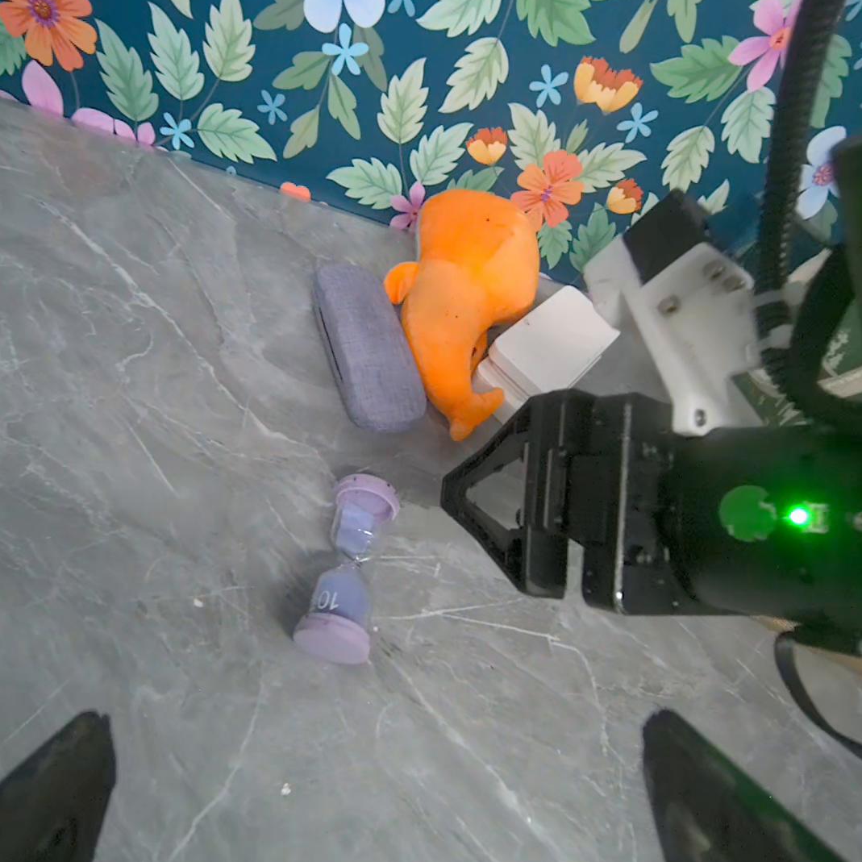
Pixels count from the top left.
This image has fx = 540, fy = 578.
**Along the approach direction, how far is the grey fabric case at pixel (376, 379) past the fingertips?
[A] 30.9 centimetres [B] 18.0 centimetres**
A

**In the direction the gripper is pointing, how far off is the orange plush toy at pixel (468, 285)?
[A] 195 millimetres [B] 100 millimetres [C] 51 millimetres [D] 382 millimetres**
D

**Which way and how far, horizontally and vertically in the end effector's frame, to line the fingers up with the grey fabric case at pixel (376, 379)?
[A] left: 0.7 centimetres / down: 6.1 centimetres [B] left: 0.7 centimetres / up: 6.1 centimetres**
A

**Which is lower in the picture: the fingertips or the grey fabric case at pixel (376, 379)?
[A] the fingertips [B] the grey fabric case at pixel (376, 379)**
A

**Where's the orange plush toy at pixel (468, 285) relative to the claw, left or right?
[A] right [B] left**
A

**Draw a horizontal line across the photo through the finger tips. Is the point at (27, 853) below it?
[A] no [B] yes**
B

